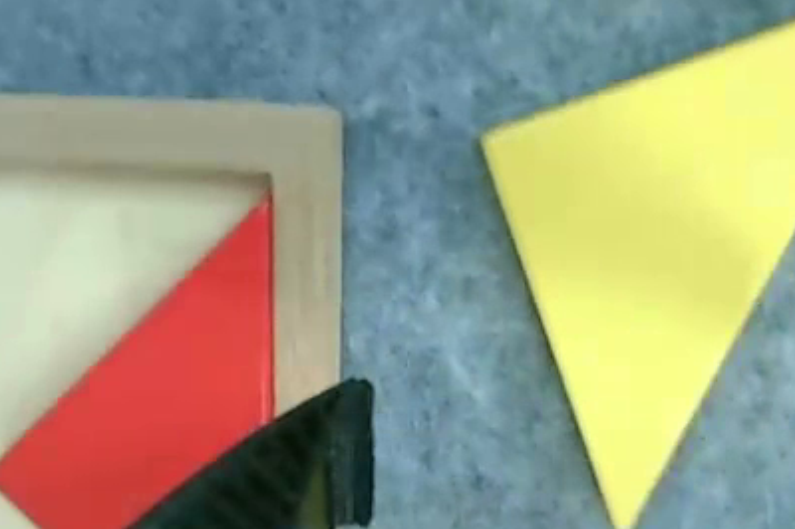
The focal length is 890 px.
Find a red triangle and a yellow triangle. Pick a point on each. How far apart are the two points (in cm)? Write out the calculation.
Red triangle: pixel (183, 386), depth ≈ 14.4 cm
Yellow triangle: pixel (656, 193), depth ≈ 13.8 cm
Offset across the image ≈ 8.1 cm
Depth offset = 14.4 − 13.8 = 0.6 cm
Total distance = √(offset across the image² + depth offset²) = √(8.1² + 0.6²) = 8.1 cm
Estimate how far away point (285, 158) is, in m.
0.137
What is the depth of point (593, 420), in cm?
14.4
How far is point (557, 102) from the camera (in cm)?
14.1
